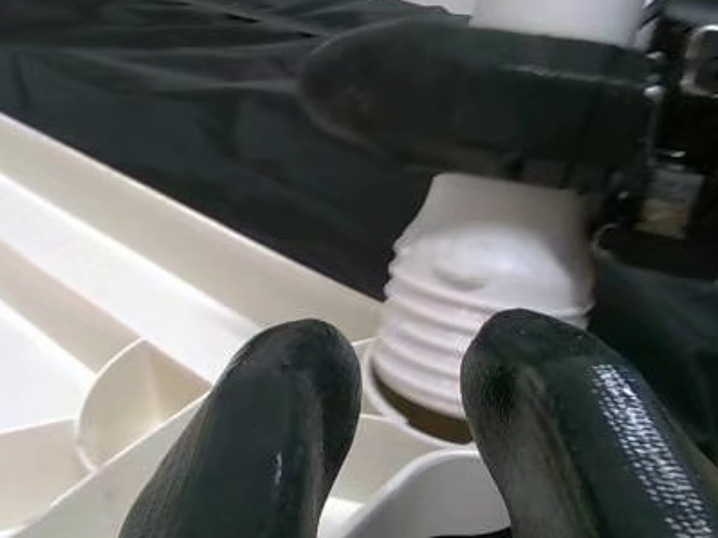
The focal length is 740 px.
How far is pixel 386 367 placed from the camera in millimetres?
166

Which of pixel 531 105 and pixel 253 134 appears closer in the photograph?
pixel 531 105

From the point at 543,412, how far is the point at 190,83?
39.5 centimetres

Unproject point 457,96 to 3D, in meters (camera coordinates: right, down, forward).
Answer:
(0.018, -0.032, 0.139)

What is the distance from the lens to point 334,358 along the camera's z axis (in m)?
0.089

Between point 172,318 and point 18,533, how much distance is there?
0.100 m

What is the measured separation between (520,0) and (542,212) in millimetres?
41

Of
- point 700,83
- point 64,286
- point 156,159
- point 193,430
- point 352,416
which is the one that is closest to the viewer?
point 193,430

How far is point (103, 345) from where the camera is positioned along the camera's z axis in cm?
21.7

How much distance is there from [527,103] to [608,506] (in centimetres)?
9.1

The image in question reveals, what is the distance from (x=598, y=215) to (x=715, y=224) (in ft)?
0.073

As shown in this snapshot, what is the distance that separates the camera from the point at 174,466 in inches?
2.65

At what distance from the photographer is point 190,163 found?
0.351 metres

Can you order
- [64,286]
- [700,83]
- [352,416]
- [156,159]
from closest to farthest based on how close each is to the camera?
1. [352,416]
2. [700,83]
3. [64,286]
4. [156,159]

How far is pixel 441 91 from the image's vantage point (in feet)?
0.458

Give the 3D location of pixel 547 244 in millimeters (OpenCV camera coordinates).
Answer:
(39, -5, 152)

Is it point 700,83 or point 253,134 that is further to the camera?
point 253,134

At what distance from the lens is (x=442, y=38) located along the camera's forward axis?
0.139 meters

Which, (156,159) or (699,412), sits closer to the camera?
(699,412)

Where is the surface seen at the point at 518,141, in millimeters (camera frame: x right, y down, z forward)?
(30, -24, 139)

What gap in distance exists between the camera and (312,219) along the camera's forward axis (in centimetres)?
31.1

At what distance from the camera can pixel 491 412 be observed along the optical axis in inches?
3.51

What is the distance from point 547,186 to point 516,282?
0.066 feet
